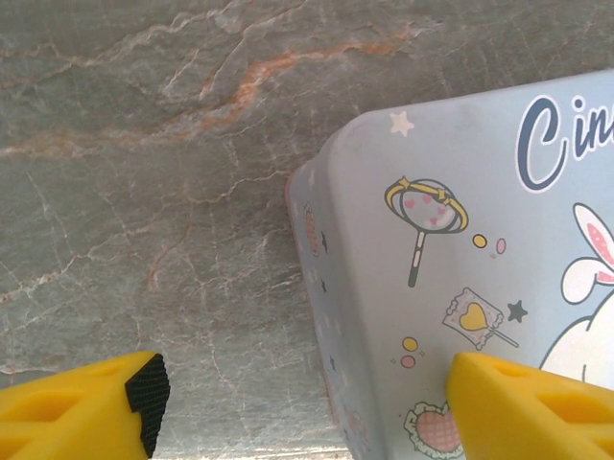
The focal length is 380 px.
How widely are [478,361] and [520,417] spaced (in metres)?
0.02

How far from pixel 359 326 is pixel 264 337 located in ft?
0.26

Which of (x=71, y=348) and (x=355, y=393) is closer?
(x=355, y=393)

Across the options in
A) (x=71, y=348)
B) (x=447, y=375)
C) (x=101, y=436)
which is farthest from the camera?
(x=71, y=348)

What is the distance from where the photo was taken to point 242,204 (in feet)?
0.51

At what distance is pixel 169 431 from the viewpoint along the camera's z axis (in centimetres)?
15.0

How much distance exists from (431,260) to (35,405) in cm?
8.4

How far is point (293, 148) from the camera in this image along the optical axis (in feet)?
0.52

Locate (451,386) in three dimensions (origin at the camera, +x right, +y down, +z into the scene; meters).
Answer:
(0.035, 0.036, 0.088)

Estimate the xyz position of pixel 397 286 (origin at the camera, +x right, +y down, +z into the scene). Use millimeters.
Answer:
(22, 13, 87)

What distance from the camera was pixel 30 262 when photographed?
0.14 m

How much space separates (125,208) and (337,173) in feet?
0.32

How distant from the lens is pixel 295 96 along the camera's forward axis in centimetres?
15.8

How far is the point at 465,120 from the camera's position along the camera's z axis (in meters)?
0.09

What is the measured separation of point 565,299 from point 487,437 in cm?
4.6

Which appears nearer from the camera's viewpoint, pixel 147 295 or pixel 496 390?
pixel 496 390

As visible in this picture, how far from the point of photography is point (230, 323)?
0.15m

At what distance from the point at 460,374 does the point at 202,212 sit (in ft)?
0.36

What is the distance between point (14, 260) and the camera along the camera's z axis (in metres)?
0.14

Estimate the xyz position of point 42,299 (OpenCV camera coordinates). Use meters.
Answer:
(-0.097, 0.026, 0.140)

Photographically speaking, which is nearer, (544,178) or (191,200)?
(544,178)

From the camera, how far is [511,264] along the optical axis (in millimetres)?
94

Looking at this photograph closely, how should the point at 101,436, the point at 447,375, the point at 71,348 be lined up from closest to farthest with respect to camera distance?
1. the point at 101,436
2. the point at 447,375
3. the point at 71,348
